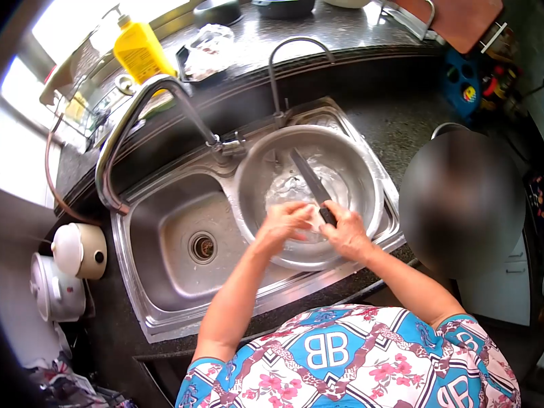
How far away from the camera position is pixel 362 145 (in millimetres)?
477

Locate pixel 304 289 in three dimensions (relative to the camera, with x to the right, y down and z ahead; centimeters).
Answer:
(6.8, 18.5, 42.4)

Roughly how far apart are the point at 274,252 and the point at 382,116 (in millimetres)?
476

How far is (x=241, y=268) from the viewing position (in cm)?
31.9

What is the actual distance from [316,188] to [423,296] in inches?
11.58

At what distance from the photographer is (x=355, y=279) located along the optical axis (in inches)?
16.31

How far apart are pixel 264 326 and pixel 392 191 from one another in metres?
0.442

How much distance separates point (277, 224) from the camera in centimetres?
34.0

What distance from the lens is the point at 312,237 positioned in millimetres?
485

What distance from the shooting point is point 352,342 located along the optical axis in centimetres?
17.6

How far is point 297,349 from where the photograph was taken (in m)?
0.186

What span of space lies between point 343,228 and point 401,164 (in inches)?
11.47

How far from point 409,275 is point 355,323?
5.39 inches

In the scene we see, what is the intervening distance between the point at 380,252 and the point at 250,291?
0.223 m

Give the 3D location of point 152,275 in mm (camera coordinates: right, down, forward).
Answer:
(-421, 243, 608)

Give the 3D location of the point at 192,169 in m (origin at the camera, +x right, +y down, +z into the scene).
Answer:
(-0.216, -0.092, 0.535)

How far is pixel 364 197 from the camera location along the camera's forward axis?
19.01 inches

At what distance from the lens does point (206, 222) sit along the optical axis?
68.3 centimetres
